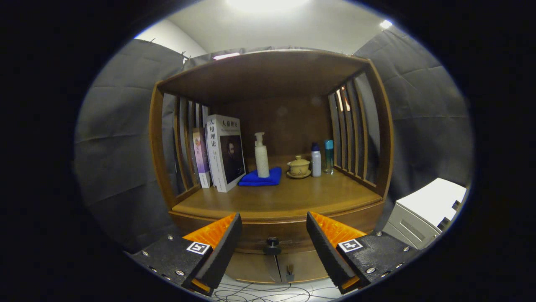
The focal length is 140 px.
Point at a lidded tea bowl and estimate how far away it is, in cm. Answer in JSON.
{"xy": [298, 166], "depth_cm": 45.6}
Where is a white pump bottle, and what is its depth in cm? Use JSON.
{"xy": [261, 157], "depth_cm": 48.2}
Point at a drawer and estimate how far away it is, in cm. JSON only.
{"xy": [274, 233], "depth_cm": 23.8}
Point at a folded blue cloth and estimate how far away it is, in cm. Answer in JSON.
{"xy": [258, 181], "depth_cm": 43.8}
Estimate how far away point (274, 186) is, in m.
0.416
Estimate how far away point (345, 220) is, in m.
0.229
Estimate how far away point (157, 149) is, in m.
0.245
